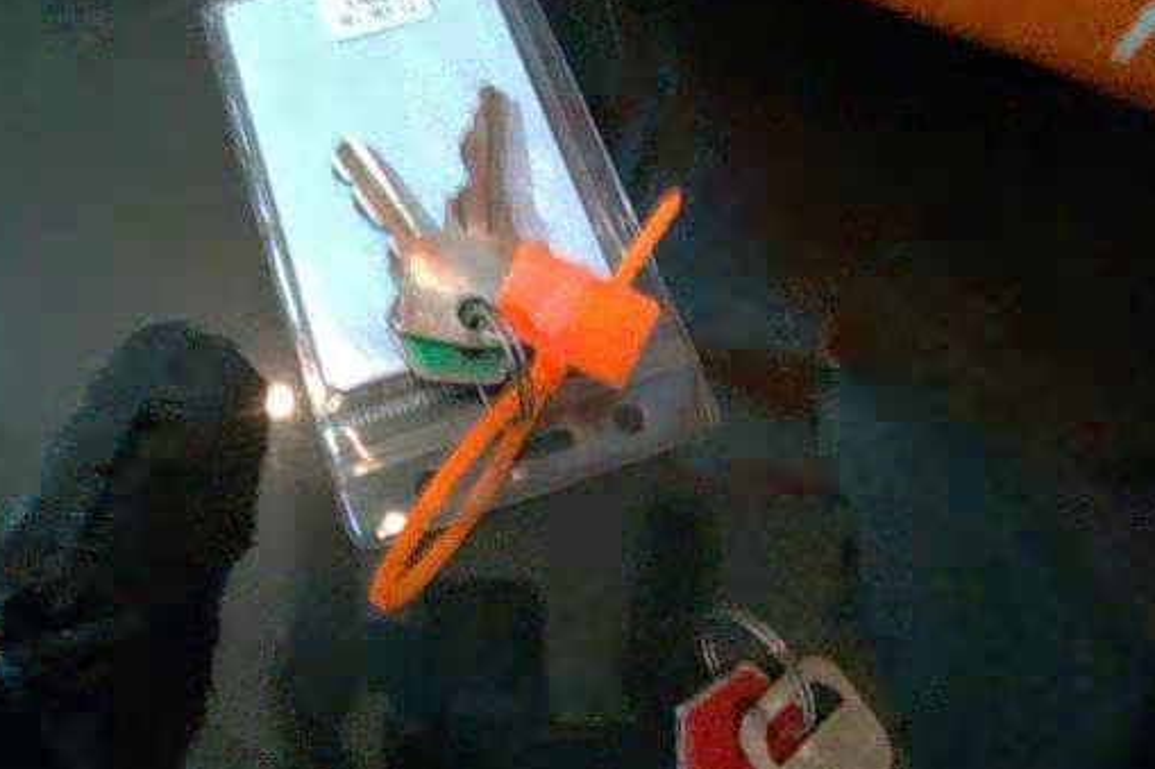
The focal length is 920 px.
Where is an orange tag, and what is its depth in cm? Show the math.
Pixel: (591, 323)
Edge pixels: (504, 279), (642, 348)
Size in the image = sqrt((642 - 504)^2 + (348 - 279)^2) = 154 px
True size: about 2.4 cm
Depth = focal length * true size / size in the image = 920 * 2.4 / 154 = 14.3 cm
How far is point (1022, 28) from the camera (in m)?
0.145
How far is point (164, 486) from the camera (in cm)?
7.6
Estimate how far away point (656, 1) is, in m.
0.189
